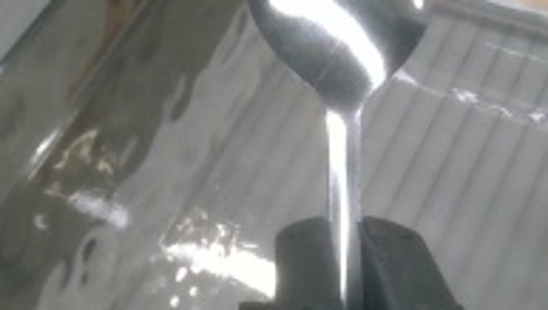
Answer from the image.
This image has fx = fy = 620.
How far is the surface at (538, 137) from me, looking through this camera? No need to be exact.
Looks like 22 centimetres.

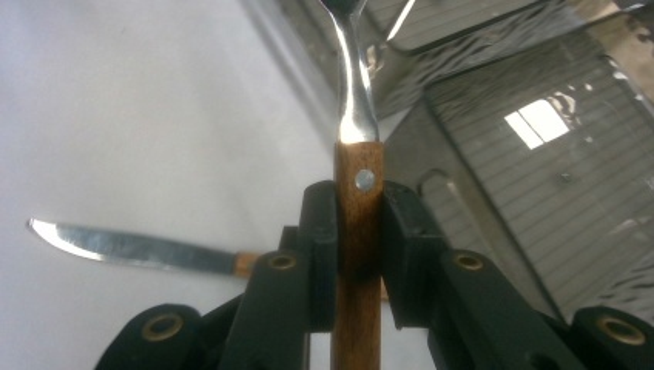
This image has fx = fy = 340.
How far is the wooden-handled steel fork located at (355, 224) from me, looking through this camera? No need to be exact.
Looks like 9 centimetres.

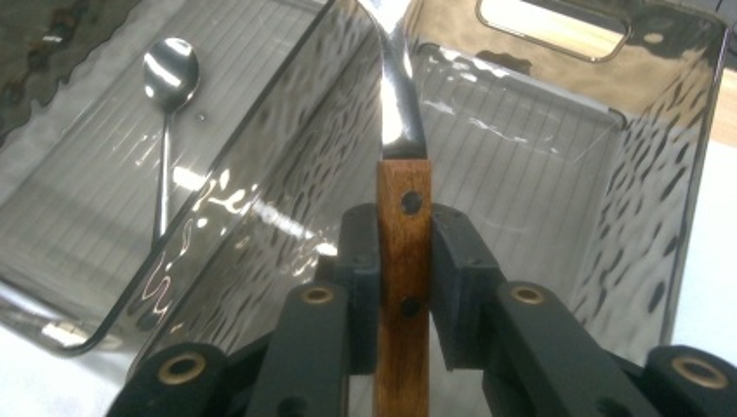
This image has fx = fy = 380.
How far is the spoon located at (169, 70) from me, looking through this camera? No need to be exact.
Looks like 24 centimetres.

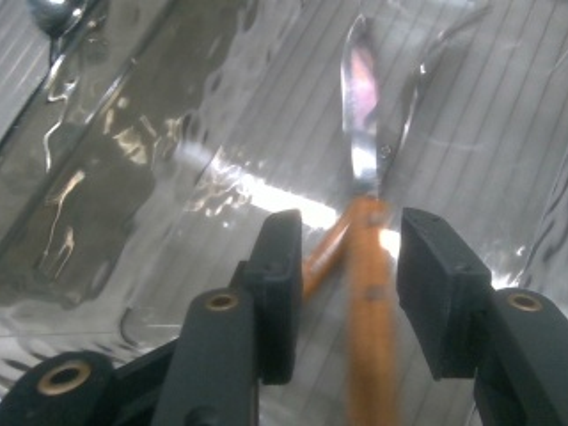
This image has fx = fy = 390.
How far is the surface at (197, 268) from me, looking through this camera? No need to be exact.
Looks like 18 centimetres.

